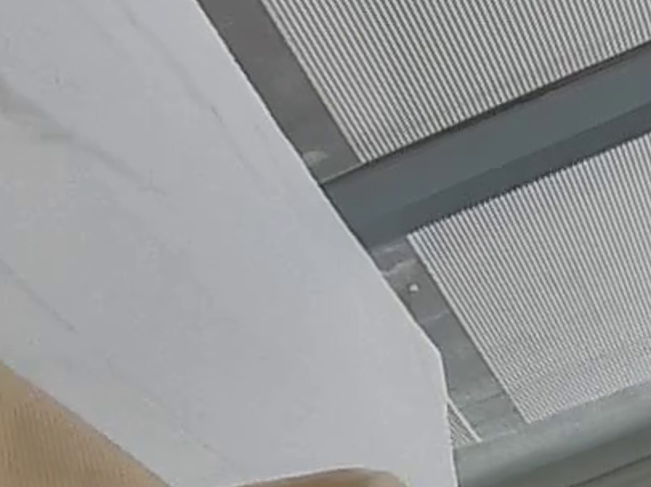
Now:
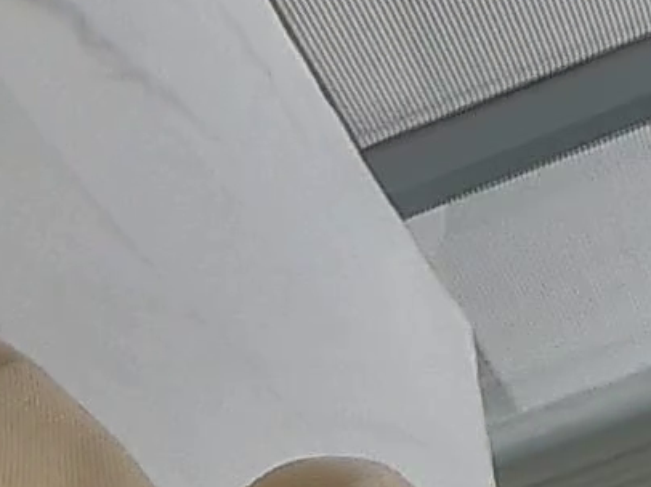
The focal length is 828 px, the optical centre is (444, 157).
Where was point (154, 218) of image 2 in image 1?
[79, 277]
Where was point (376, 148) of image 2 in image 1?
[357, 172]
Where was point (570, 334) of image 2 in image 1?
[549, 355]
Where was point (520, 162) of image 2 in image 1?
[489, 187]
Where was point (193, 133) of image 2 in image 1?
[128, 185]
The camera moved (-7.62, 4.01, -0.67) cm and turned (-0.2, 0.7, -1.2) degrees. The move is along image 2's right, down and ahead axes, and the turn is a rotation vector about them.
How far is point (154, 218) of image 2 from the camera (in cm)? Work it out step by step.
Match in image 1: (79, 277)
Lens distortion: too large to triangulate
Depth by eye ≈ 64.8 cm
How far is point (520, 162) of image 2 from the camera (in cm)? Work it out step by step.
Match in image 1: (489, 187)
Lens distortion: small
Corrected for the turn = (489, 187) rotated by (0.2, -0.7, 1.2) degrees = (478, 185)
Parallax in x = 478 − 520 = -42 px
Pixels from centre = 478 − 444 = 34 px
Depth = (focal length × move right − pixels from centre × move ahead) ÷ parallax = (828 × (-7.62) − 34 × (-0.67)) ÷ (-42) = (-6309.36 − (-22.78)) ÷ (-42) = -6286.58 ÷ (-42) = 149.7 cm
